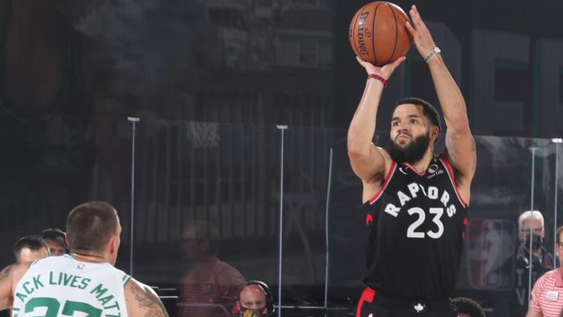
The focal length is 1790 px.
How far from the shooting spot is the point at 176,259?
539 inches

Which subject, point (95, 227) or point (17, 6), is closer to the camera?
point (95, 227)

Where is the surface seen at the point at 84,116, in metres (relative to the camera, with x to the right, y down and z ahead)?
(-1.50, -0.32, 13.60)

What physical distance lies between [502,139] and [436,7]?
1595 millimetres

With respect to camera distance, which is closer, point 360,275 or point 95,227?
point 95,227

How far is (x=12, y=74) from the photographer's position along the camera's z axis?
45.0ft

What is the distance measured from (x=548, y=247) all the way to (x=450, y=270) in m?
6.56

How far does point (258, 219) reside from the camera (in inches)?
557

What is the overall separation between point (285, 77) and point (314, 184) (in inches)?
40.5

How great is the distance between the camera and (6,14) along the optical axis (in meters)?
13.9

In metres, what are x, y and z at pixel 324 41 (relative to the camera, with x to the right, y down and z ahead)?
(0.36, -0.98, 15.02)

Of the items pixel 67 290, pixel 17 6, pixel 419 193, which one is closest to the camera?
pixel 67 290

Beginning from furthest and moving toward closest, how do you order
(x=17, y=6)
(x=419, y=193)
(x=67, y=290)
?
(x=17, y=6), (x=419, y=193), (x=67, y=290)

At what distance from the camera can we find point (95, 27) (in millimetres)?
14129

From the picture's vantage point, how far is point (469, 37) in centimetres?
1581

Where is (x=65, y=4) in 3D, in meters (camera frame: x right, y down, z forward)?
(-1.70, -1.22, 14.13)

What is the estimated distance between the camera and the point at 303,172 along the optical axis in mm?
14265

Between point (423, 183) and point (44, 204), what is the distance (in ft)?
19.1

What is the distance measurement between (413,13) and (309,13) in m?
6.71

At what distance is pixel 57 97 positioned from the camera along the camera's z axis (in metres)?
13.8

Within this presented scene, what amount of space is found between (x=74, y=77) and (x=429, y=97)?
129 inches

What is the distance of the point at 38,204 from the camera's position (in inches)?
532

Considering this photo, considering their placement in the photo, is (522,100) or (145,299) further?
(522,100)
